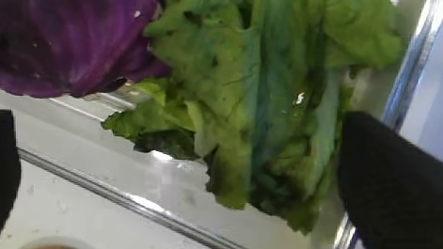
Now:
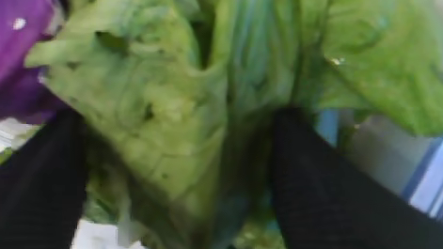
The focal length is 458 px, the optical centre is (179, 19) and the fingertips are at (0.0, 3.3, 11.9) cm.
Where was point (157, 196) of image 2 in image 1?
[220, 111]
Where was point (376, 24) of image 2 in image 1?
[354, 8]
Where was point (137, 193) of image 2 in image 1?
[207, 114]
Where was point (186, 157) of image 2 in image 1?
[236, 81]
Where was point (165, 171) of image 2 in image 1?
[224, 96]
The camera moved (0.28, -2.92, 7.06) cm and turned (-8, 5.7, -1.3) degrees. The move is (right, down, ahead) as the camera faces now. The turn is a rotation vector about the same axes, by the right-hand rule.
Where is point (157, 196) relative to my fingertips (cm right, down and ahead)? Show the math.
Same point in image 1: (220, 111)
Lens distortion: small
With the camera's turn undone = (220, 111) rotated by (8, -5.7, 1.3) degrees = (173, 46)
Shift in y = 46 - 196 = -150 px
Pixels from centre = 46 - 19 = 27 px
Depth = (focal length * move down - pixels from centre * move ahead) / shift = (458 * (-2.92) - 27 * 7.06) / (-150) = (-1337.36 - 190.62) / (-150) = -1527.98 / (-150) = 10.2 cm
Right of the camera = (x - centre x) * depth / focal length = (157 - 179) * 10.2 / 458 = -0.5 cm
Down from the camera = (y - centre y) * depth / focal length = (196 - 19) * 10.2 / 458 = 3.9 cm
From the fingertips = (right, down, depth) - fingertips = (-0.5, 3.9, 10.2) - (0.0, 3.3, 11.9) = (-0.5, 0.6, -1.7) cm
Between the fingers? yes
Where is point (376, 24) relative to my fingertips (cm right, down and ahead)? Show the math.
Same point in image 1: (354, 8)
Lens distortion: small
With the camera's turn undone = (354, 8) rotated by (8, -5.7, 1.3) degrees = (306, -52)
Shift in y = -52 - 24 = -76 px
Pixels from centre = -52 - 19 = -71 px
Depth = (focal length * move down - pixels from centre * move ahead) / shift = (458 * (-2.92) - (-71) * 7.06) / (-76) = (-1337.36 - (-501.26)) / (-76) = -836.1 / (-76) = 11.0 cm
Right of the camera = (x - centre x) * depth / focal length = (376 - 179) * 11.0 / 458 = 4.7 cm
Down from the camera = (y - centre y) * depth / focal length = (24 - 19) * 11.0 / 458 = 0.1 cm
From the fingertips = (right, down, depth) - fingertips = (4.7, 0.1, 11.0) - (0.0, 3.3, 11.9) = (4.7, -3.2, -0.9) cm
Between the fingers? no
